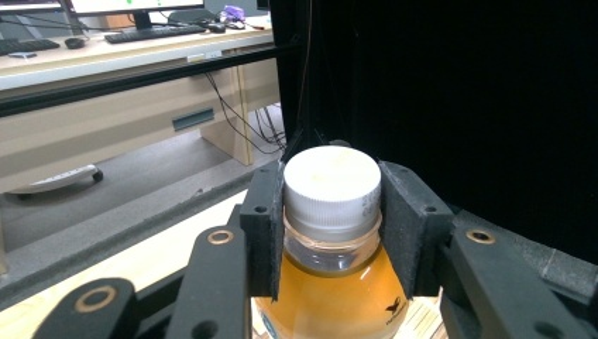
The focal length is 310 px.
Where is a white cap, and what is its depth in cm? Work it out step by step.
Position in the image: (330, 173)
Edge pixels: (285, 193), (380, 193)
Apparent size = 380 − 285 = 95 px
Physical size ≈ 2.5 cm
Depth = focal length × physical size ÷ apparent size = 310 × 2.5 ÷ 95 = 8.2 cm
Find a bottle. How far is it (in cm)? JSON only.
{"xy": [342, 294], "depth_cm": 8.2}
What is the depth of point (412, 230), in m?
0.07
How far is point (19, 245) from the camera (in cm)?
133.7
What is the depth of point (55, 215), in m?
1.50
